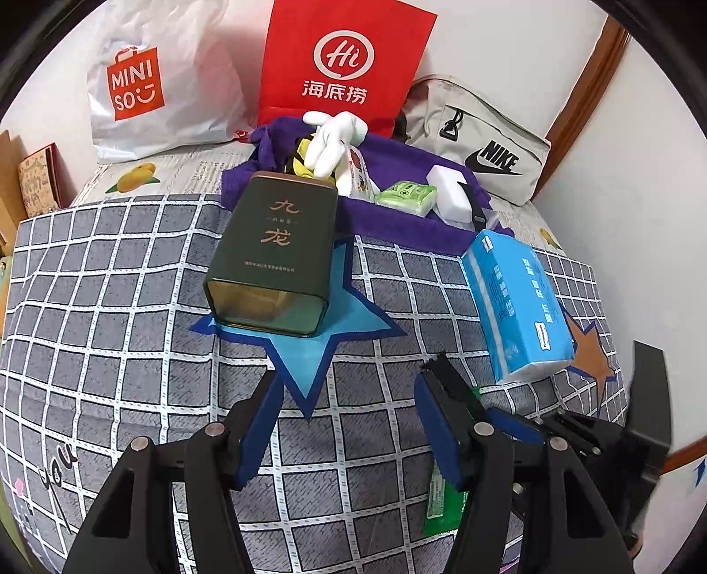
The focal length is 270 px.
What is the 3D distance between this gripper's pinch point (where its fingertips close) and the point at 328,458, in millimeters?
76

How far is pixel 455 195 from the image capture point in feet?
1.02

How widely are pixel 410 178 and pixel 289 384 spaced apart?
13.46 inches

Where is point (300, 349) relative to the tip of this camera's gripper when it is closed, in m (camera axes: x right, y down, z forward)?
(-0.036, -0.002, 0.071)

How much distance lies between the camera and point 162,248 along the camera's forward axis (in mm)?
204

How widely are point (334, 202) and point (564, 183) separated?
2.413ft

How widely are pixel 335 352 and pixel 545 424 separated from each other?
18.6 centimetres

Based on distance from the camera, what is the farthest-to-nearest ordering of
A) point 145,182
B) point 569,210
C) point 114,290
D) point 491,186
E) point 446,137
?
1. point 569,210
2. point 491,186
3. point 446,137
4. point 145,182
5. point 114,290

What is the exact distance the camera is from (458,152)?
1.282 feet

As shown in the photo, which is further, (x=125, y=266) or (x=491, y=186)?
(x=491, y=186)

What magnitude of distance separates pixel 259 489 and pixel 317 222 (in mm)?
188

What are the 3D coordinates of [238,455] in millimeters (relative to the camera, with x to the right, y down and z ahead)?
(-32, 44, 67)

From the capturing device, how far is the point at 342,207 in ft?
0.83

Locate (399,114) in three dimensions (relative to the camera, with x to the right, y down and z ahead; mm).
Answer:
(91, -344, 391)

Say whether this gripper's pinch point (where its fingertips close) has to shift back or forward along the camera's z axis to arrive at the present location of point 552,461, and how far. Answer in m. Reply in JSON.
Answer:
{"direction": "back", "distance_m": 0.077}

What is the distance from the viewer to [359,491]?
0.15m

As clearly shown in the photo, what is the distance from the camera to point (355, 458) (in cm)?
16.6

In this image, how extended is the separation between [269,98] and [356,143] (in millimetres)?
176

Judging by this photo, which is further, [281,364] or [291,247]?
[281,364]

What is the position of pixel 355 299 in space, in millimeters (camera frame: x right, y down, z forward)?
(6, -6, 236)

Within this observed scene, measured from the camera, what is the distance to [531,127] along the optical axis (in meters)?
0.48

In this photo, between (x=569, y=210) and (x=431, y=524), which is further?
(x=569, y=210)

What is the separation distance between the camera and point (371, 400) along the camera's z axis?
0.19 metres

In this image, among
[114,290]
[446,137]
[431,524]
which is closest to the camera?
[431,524]

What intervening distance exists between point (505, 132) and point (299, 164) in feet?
1.35

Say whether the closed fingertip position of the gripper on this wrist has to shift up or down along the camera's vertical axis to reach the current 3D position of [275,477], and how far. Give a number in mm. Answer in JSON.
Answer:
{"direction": "down", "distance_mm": 76}

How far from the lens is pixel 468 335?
251mm
